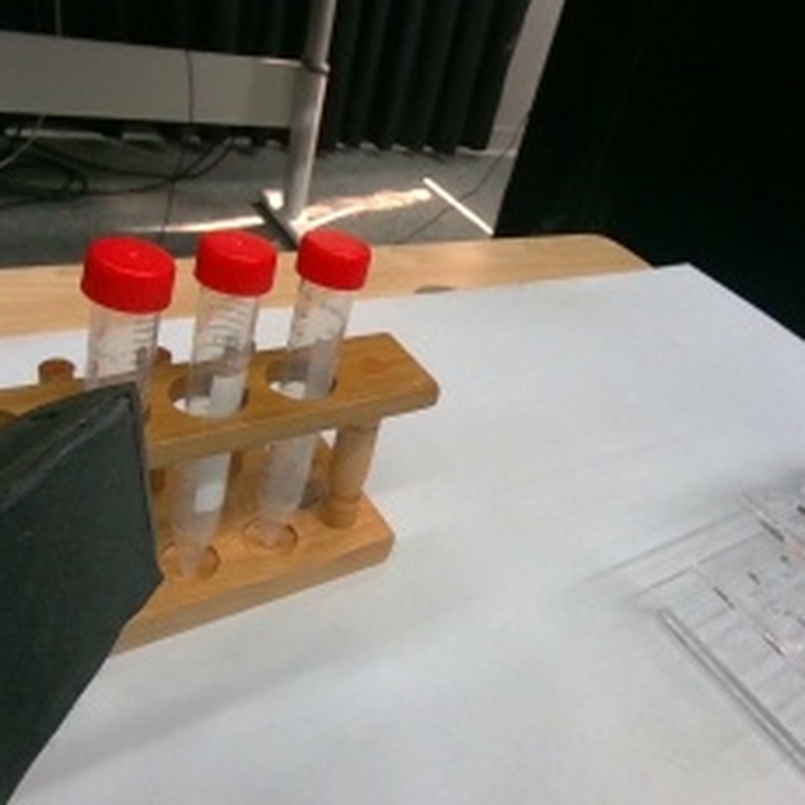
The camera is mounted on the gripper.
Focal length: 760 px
**Turning the picture 90 degrees anticlockwise into portrait, which half would hold the red screw cap at pixel (232, 260), the top or bottom?
Options: bottom | top**
bottom

**Scanning sideways across the image, starting from which edge, right or left, would the red screw cap at pixel (232, 260) turn up sooner?
Options: right | left**
left

